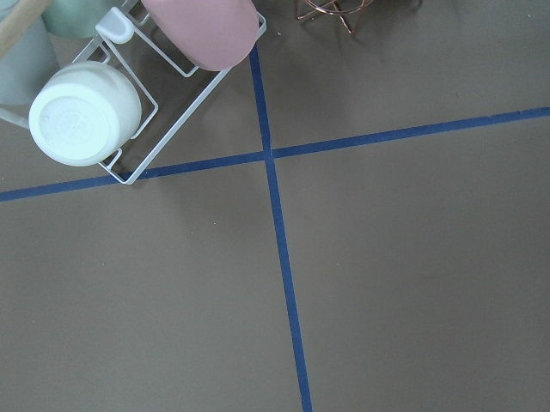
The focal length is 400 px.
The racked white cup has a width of 0.083 meters.
